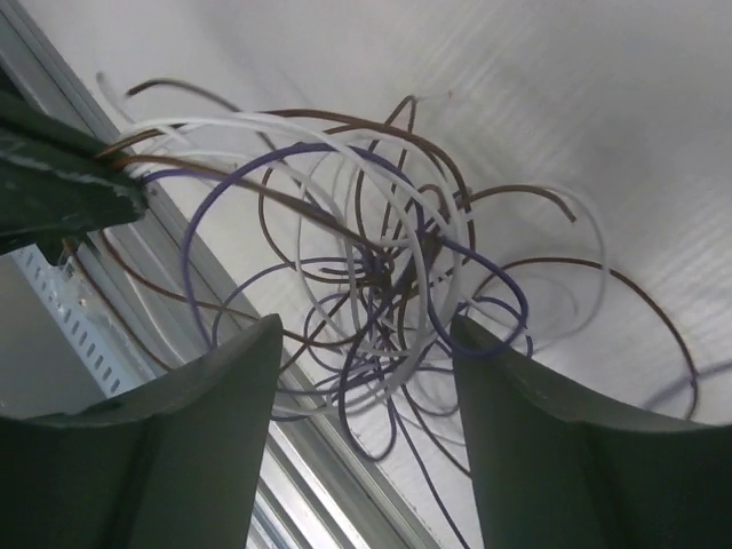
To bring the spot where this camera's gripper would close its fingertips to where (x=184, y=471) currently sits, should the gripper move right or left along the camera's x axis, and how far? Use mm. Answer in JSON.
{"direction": "left", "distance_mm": 30}

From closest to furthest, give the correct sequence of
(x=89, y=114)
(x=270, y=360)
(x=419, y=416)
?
1. (x=270, y=360)
2. (x=419, y=416)
3. (x=89, y=114)

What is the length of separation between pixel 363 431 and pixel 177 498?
0.547ft

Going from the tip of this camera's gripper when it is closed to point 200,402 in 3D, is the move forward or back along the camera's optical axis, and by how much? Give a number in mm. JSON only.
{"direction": "back", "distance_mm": 66}

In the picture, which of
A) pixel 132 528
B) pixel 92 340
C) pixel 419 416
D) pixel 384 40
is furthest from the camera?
pixel 92 340

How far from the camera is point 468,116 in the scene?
7.03 inches

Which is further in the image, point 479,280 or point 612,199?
point 479,280

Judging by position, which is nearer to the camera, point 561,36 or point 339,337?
point 561,36

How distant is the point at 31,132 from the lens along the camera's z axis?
97 millimetres

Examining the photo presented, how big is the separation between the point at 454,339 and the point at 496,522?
58 millimetres

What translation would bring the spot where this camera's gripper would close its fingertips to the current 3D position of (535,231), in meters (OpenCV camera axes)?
(0.067, -0.034, 0.027)

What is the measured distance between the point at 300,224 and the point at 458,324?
0.316 feet

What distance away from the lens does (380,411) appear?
22.5 cm

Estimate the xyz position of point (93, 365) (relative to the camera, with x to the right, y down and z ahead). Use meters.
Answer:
(-0.204, 0.067, 0.331)

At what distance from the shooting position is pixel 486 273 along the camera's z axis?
0.617 ft

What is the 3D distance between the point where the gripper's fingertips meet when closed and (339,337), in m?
0.080

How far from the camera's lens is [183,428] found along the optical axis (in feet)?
0.249

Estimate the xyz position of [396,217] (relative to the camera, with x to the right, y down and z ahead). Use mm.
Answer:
(12, -25, 200)

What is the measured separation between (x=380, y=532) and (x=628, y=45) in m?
0.246

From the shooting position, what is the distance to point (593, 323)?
0.570ft

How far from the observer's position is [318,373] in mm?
238

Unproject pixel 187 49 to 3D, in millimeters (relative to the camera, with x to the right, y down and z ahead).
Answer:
(-95, -117, 234)

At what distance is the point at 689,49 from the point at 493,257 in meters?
0.092

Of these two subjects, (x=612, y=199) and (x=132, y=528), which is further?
(x=612, y=199)

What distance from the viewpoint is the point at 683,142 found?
0.493ft

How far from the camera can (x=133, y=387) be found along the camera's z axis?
1.022 ft

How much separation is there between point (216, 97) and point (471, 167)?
13.8cm
